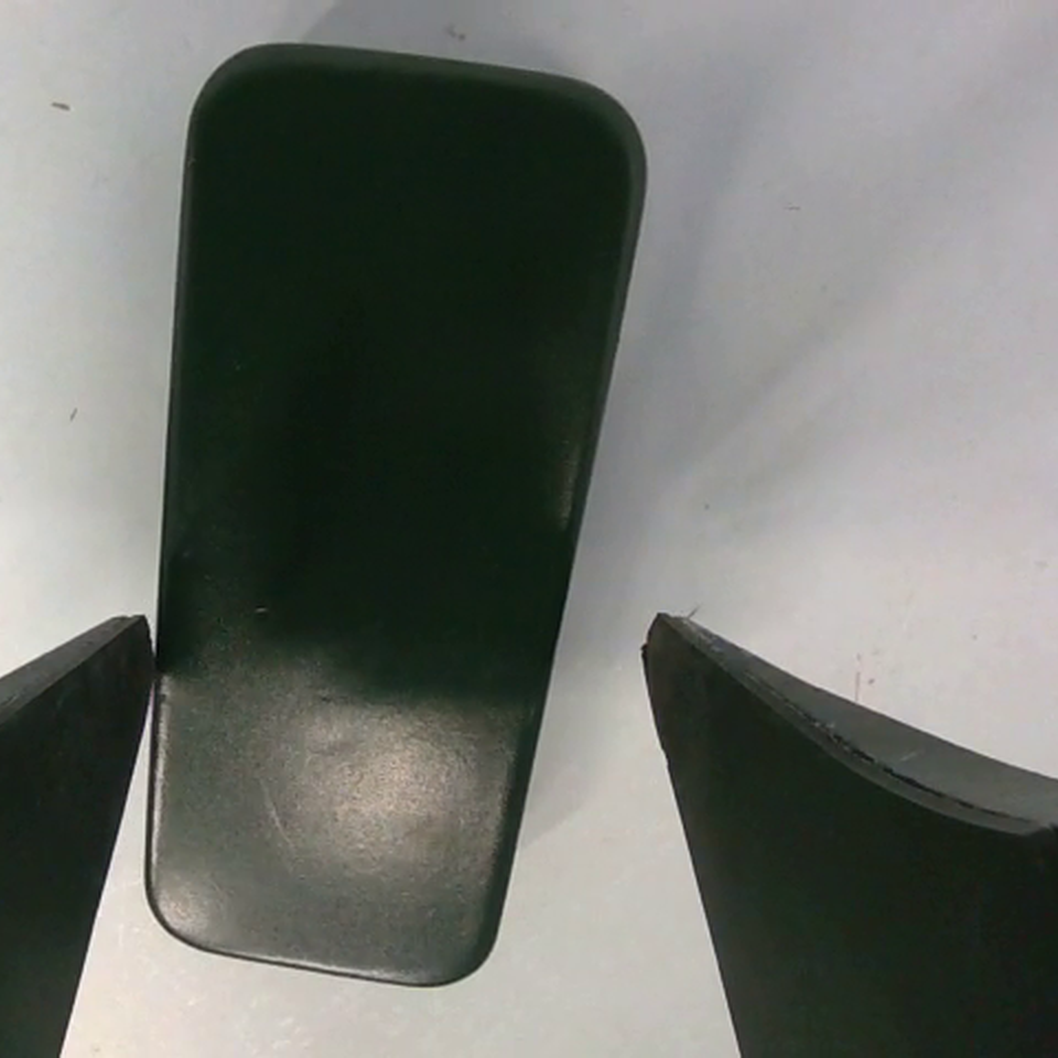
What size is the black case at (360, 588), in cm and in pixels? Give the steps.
Physical size ≈ 16.3 cm
Opposite edges: (311, 968), (430, 61)
Size in the image = sqrt((430 - 311)^2 + (968 - 61)^2) = 915 px
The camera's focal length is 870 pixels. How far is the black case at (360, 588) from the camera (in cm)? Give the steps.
Depth = focal length * physical size / size in the image = 870 * 16.3 / 915 = 15.5 cm
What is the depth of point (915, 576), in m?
0.170
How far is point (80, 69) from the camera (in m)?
0.155
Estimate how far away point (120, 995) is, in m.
0.214
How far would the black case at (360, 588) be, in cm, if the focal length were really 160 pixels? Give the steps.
Depth = focal length * physical size / size in the image = 160 * 16.3 / 915 = 2.9 cm
